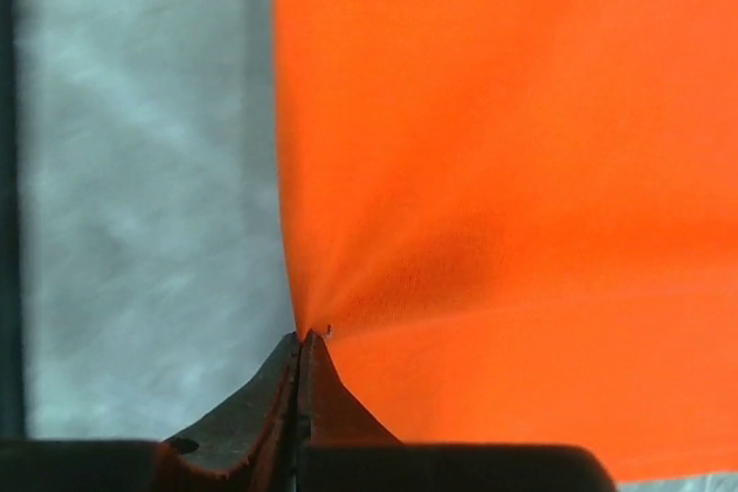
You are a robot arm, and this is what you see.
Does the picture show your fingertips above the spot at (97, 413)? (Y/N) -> Y.
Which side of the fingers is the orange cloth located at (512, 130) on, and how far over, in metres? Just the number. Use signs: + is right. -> 0.061
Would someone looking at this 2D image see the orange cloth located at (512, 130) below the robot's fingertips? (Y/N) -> N.
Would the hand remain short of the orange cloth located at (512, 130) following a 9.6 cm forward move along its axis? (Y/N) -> N.
